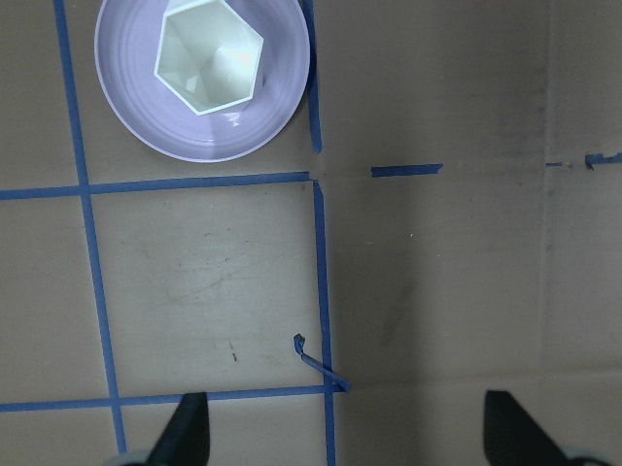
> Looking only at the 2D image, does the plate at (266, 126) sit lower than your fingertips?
No.
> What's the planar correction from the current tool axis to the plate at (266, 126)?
Approximately 5.9 centimeters to the left and 13.3 centimeters up.
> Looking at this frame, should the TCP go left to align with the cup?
Yes.
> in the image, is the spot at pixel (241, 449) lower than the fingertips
Yes.
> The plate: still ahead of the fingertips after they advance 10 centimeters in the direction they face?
Yes.
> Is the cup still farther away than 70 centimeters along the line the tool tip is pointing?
No.
